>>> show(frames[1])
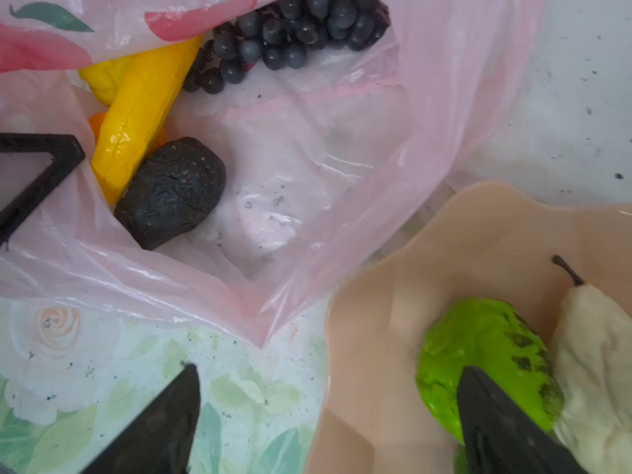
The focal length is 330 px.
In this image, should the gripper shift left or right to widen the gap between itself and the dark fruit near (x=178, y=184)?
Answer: Right
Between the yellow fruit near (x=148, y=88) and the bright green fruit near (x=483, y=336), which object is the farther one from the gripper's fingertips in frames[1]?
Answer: The yellow fruit
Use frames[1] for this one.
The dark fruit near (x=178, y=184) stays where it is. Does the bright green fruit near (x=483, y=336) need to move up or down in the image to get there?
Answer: Up
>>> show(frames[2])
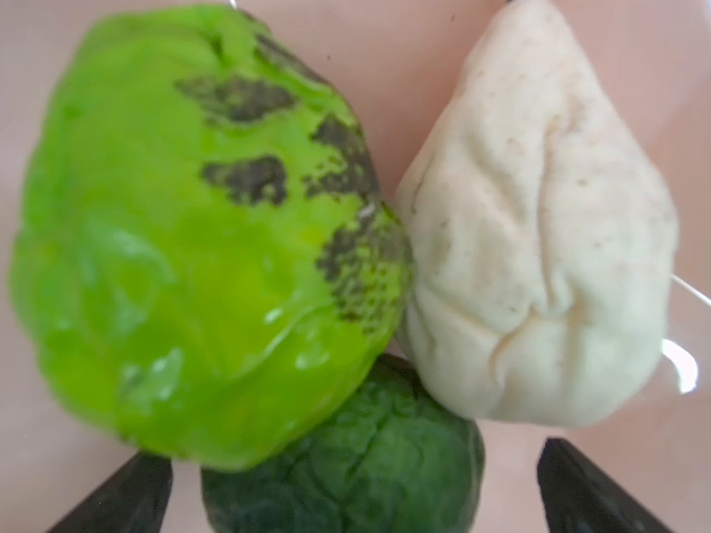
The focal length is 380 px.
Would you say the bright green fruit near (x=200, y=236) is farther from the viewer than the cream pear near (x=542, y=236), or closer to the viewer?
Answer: Closer
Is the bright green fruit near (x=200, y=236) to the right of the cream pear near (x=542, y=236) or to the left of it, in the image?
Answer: Left
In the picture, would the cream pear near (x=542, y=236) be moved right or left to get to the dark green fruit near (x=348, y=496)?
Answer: Left
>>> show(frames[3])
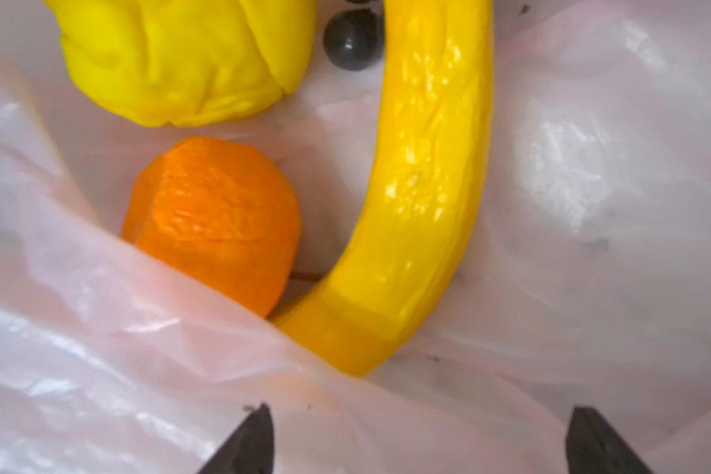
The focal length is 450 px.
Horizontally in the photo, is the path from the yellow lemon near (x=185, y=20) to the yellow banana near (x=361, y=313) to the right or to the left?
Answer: Right
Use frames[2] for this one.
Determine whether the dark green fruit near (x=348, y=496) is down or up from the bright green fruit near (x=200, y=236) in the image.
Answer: Down
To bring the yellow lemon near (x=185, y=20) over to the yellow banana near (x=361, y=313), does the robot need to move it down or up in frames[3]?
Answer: Down
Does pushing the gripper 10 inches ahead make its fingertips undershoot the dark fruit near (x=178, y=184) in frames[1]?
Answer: No
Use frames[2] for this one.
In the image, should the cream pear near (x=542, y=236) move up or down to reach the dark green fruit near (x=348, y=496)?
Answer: Down
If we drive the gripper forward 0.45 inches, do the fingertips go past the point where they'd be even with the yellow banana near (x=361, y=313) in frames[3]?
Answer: No
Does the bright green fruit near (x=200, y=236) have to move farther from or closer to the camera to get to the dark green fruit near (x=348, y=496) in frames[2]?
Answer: Farther
